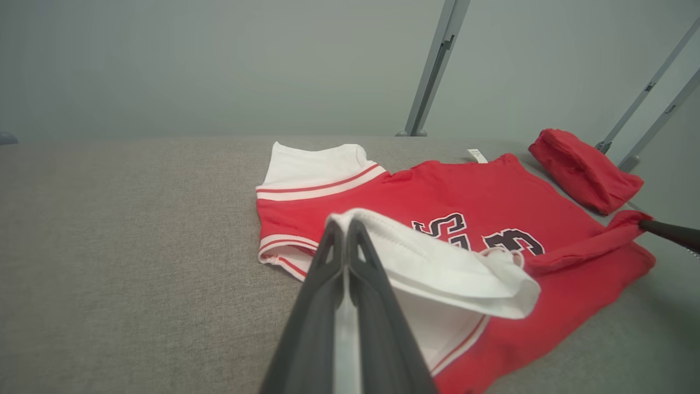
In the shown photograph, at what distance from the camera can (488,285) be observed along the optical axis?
0.428 feet

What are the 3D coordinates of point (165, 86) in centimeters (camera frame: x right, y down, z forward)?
(-38.9, -26.1, 55.9)

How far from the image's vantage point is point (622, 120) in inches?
43.58

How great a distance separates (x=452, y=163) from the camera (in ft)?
1.289

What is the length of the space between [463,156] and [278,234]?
343 millimetres

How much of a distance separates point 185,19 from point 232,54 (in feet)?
0.322

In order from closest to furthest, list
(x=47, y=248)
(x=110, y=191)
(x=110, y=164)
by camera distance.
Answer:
(x=47, y=248), (x=110, y=191), (x=110, y=164)

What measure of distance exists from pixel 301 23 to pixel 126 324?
2.013 feet

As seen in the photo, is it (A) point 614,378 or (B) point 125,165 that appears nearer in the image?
(A) point 614,378

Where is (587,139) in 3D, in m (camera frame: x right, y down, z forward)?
(1.052, -0.306, 1.143)

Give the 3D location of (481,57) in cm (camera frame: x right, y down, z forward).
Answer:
(37.9, -43.4, 75.2)

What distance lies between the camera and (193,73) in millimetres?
559

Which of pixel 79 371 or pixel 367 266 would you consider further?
pixel 79 371

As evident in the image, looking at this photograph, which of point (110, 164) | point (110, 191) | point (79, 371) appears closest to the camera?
point (79, 371)

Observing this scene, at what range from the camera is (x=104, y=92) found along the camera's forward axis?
0.530 meters

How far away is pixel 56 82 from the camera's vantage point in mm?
492

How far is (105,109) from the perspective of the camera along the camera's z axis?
1.802ft

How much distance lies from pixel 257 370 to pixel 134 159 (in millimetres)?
279

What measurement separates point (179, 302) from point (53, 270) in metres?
0.099

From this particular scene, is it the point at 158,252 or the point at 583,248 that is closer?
the point at 158,252

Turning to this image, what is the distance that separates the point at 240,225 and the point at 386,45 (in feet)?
1.988

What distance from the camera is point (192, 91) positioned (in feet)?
1.907

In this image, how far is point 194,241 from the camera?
226 millimetres
